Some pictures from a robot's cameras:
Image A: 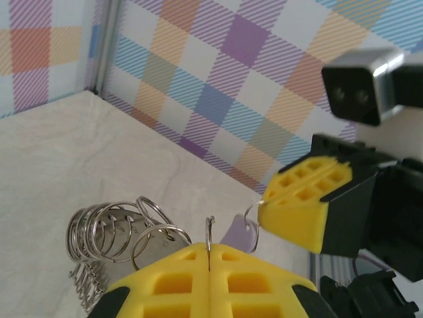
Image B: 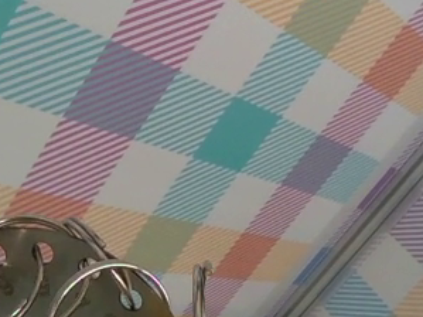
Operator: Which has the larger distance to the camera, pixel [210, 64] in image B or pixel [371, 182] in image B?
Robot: pixel [371, 182] in image B
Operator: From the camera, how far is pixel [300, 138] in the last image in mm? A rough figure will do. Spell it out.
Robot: seven hundred twenty-nine millimetres
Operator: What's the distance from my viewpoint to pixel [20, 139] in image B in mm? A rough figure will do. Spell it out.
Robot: five hundred ten millimetres
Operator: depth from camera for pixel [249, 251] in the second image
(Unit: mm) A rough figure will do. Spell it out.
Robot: eight hundred thirty-four millimetres
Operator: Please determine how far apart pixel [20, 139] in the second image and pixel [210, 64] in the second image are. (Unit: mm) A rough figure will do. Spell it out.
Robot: two hundred two millimetres
